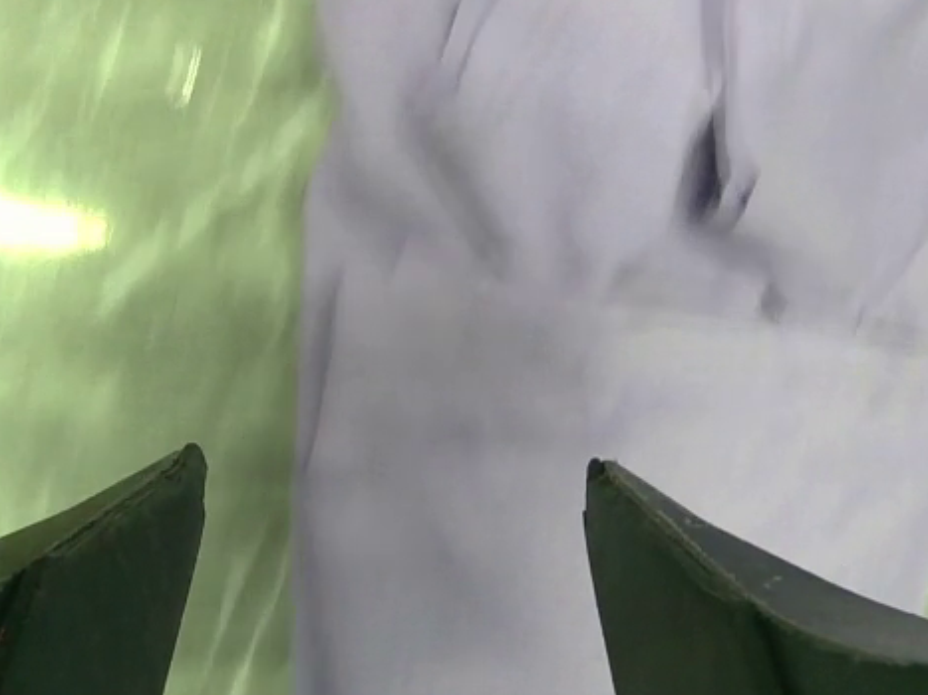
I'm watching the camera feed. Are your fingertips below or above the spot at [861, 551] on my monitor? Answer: The fingertips appear above the spot at [861, 551] in the camera image.
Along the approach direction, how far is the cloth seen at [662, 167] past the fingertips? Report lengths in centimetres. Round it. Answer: Around 15 centimetres forward.
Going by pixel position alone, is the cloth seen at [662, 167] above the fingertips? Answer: Yes.
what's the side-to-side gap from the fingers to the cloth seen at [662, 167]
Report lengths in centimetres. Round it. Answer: Should be 9 centimetres right.
